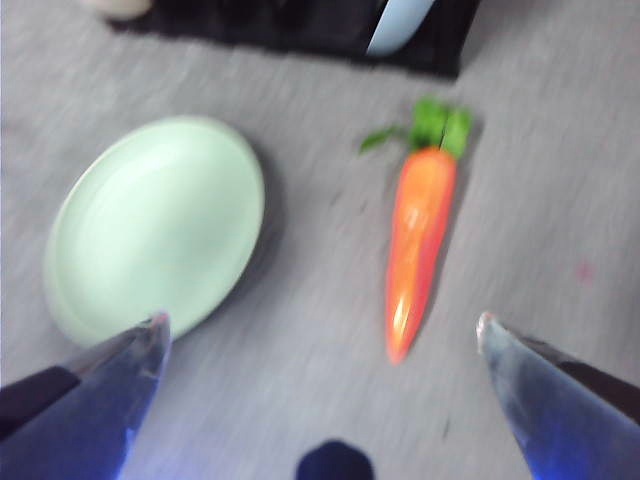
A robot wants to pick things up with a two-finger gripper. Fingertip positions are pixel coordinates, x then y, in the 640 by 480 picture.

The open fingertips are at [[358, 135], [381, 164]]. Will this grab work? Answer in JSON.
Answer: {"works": true}

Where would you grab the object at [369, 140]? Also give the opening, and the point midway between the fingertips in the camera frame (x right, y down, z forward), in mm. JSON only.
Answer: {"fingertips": [[357, 133], [391, 160]], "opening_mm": 40, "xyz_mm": [37, -75, 365]}

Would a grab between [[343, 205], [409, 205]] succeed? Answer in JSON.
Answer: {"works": false, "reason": "finger_hits_object"}

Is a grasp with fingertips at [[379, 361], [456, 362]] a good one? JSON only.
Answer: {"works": false, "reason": "slips"}

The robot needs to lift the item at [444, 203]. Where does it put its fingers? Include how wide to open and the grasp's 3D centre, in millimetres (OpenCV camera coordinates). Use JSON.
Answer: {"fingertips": [[381, 224], [459, 238]], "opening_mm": 57, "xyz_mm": [66, -5, 326]}

